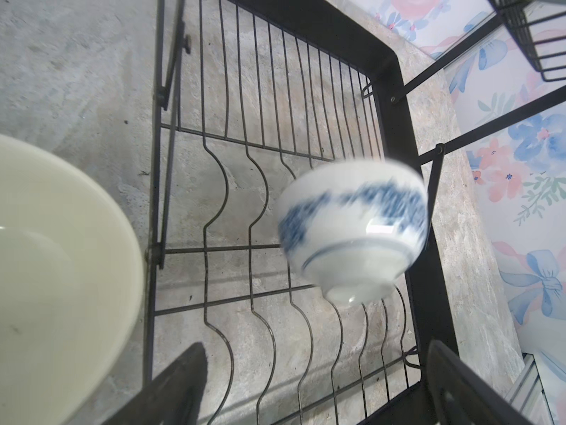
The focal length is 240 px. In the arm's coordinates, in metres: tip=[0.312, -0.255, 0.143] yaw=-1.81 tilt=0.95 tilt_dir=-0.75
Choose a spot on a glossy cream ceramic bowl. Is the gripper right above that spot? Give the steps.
Glossy cream ceramic bowl: pixel (352, 210)
Spot straight below the gripper: (225, 330)
Offset right in the image ≈ 0.029 m
Offset up in the image ≈ 0.065 m
Image right, in the arm's axes = (cos(yaw), sin(yaw)) = (cos(-1.81), sin(-1.81)) = (-0.237, -0.972)
Image up, in the arm's axes = (-sin(yaw), cos(yaw)) = (0.972, -0.237)
Move = offset right · image right + offset up · image up = 0.029 · (-0.237, -0.972) + 0.065 · (0.972, -0.237) = (0.056, -0.044) m
New position = tip + move = (0.312, -0.255) + (0.056, -0.044) = (0.368, -0.299) m
Distance to move = √(0.056² + (-0.044)²) = 0.071 m
Lined up (within 0.02 m)? 0.071 ≥ 0.02, so no
